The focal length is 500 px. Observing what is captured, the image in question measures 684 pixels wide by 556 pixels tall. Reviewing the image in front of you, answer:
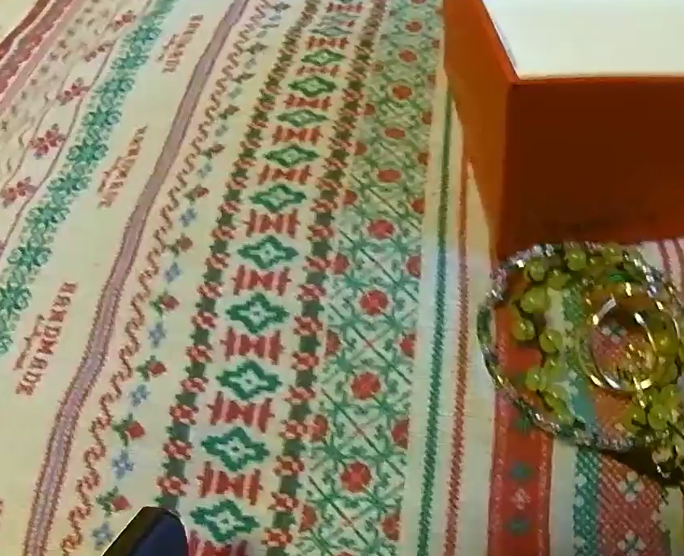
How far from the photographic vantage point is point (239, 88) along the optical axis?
0.229 metres

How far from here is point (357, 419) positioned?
15.3 centimetres

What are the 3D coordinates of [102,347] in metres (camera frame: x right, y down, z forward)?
(-0.081, 0.022, 0.179)

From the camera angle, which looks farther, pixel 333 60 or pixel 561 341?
pixel 333 60

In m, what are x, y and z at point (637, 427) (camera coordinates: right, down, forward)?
(0.078, 0.040, 0.133)

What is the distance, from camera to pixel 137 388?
0.170 m

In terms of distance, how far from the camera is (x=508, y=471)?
0.453ft

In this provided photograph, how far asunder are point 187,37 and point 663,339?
0.244m

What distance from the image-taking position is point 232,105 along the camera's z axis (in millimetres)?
224

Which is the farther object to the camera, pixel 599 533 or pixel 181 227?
pixel 181 227

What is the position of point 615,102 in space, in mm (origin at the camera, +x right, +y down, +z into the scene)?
(65, -44, 123)

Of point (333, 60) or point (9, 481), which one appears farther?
point (333, 60)

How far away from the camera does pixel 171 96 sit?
236 mm

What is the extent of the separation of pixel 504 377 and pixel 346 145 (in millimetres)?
102

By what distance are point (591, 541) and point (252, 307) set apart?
11.9 cm

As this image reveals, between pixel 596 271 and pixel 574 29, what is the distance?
0.273 ft

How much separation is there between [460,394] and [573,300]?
43 mm

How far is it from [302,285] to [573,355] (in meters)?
0.084

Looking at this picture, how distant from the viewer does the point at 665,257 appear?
158 mm

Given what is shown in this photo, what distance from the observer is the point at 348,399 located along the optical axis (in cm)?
15.7

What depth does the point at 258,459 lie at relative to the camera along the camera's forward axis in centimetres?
15.2
